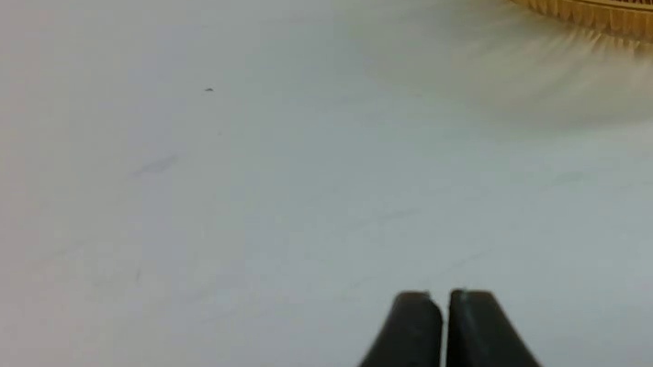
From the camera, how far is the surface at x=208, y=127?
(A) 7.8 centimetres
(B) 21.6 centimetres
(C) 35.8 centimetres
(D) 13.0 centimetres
(C)
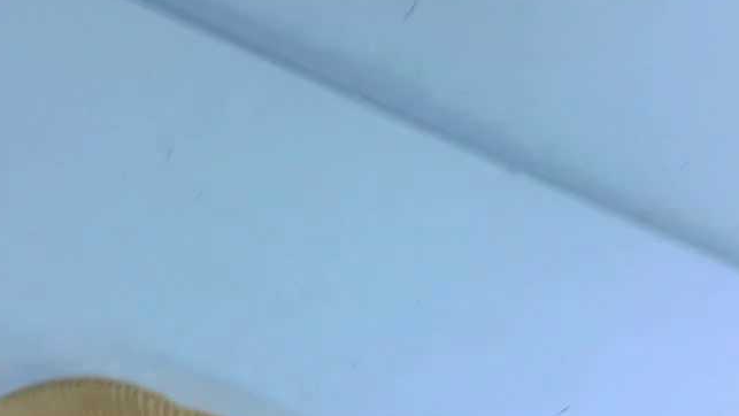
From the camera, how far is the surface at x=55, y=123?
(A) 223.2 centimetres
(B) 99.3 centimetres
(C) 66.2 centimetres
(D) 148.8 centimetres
(C)
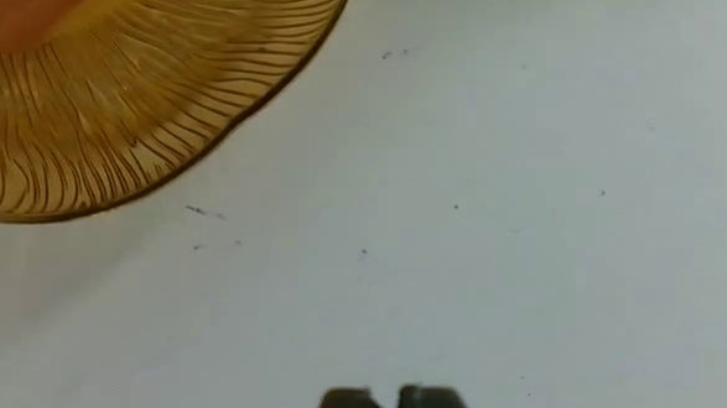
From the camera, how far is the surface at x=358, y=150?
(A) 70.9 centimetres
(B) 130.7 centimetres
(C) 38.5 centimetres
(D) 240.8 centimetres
(C)
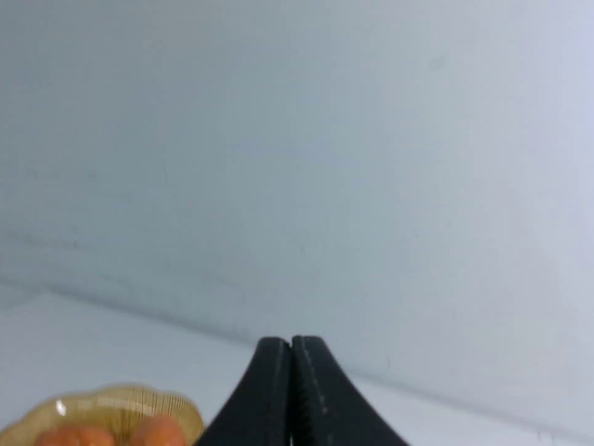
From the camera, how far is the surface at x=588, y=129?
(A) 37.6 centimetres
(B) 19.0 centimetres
(A)
